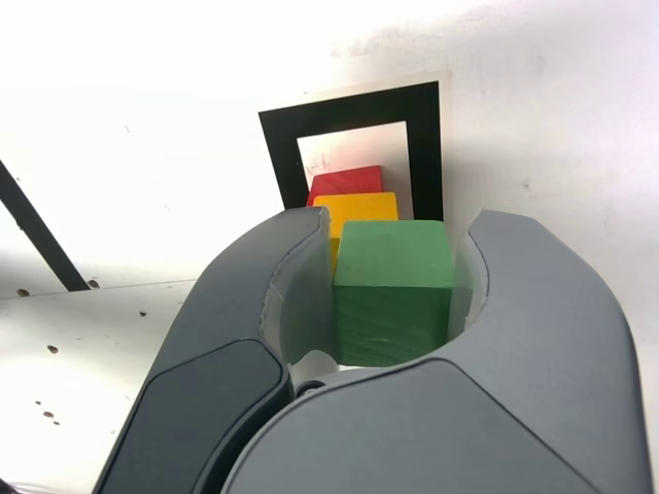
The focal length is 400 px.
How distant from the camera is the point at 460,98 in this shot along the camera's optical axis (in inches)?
8.23

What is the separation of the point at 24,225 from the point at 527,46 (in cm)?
33.1

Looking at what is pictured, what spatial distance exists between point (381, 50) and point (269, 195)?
104 millimetres

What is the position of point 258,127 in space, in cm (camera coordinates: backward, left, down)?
(-22.6, 3.8, -6.8)

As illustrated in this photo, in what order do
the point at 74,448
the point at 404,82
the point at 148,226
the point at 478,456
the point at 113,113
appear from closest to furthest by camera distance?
the point at 478,456
the point at 404,82
the point at 113,113
the point at 148,226
the point at 74,448

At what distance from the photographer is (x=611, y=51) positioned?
7.55 inches

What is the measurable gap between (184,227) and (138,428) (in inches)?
8.66

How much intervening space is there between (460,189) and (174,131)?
17.1 cm

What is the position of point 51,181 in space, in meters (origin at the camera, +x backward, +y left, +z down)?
(-0.256, 0.177, -0.043)

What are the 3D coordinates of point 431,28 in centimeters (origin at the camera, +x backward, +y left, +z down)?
(-19.2, -5.1, -10.6)

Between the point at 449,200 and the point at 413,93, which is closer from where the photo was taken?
the point at 413,93

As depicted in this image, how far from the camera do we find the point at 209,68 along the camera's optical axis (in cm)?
21.0

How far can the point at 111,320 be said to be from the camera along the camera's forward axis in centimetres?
32.8

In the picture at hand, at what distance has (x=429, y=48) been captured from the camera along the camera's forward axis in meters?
0.197

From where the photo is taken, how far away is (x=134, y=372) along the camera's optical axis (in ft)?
1.199

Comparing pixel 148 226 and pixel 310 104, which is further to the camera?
pixel 148 226

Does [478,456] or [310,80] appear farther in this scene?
[310,80]

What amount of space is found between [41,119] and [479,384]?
27.4cm

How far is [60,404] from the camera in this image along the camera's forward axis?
40.8cm

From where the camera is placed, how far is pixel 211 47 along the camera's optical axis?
204mm

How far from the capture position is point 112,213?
0.267m

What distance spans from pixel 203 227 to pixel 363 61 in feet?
0.476

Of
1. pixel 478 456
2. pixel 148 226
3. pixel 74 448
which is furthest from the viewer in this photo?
pixel 74 448
